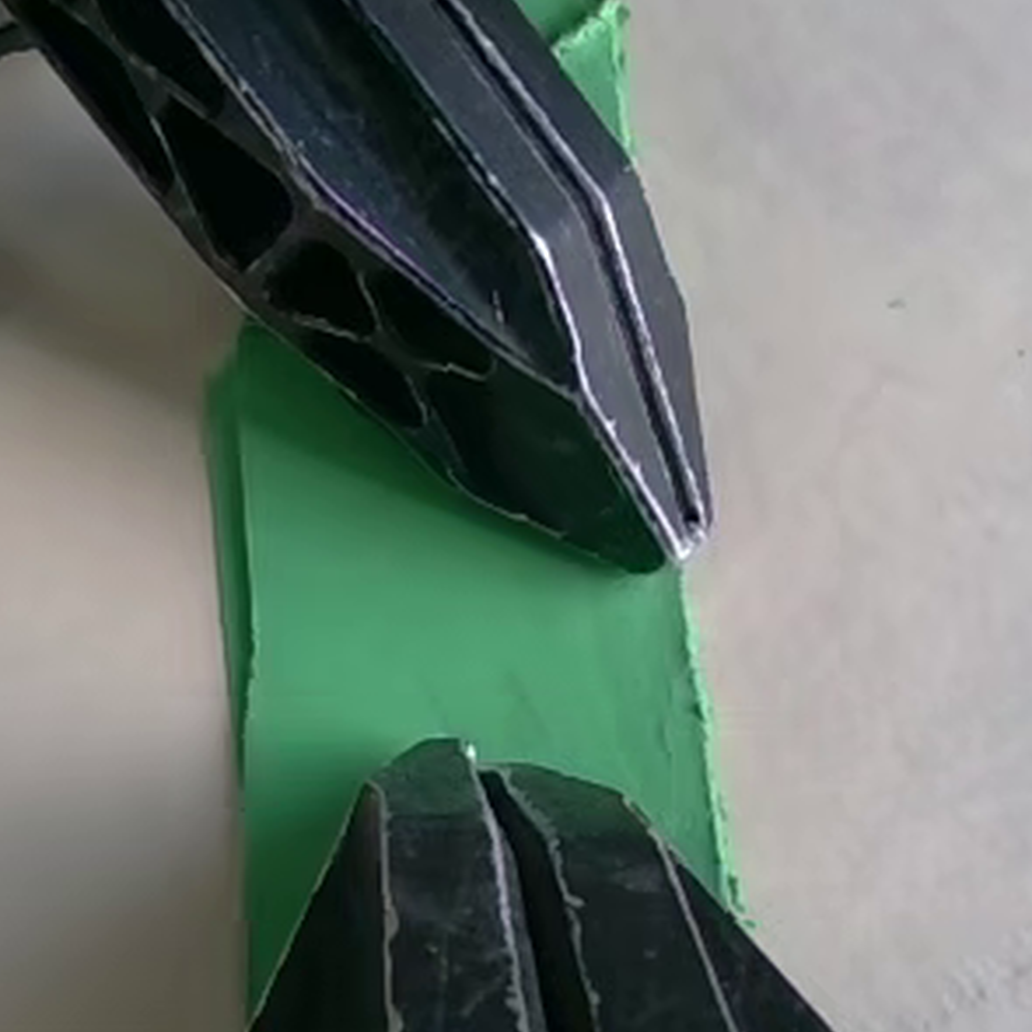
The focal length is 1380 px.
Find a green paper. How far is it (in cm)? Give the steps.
Position in the image: (397, 620)
Edge pixels: (233, 666), (690, 632)
Size in the image = sqrt((690 - 233)**2 + (666 - 632)**2) = 458 px
True size ~ 3.7 cm
Depth = focal length * true size / size in the image = 1380 * 3.7 / 458 = 11.1 cm
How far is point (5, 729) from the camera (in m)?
0.103
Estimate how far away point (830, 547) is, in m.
0.117
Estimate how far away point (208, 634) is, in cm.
10.8
